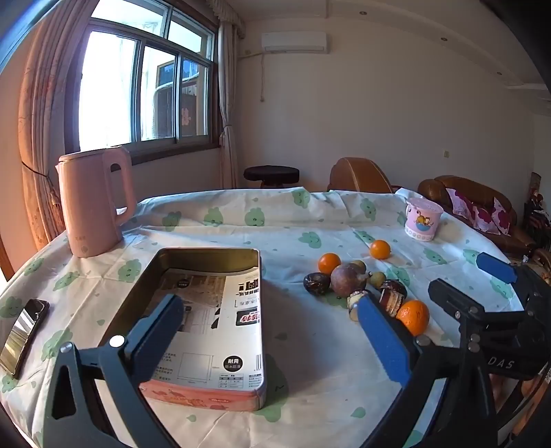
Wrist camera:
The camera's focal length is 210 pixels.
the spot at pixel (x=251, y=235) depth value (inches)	16.5
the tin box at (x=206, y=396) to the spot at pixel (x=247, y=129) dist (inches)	106.9
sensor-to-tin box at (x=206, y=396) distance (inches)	4.5
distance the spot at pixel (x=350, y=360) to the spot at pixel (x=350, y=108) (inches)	103.6
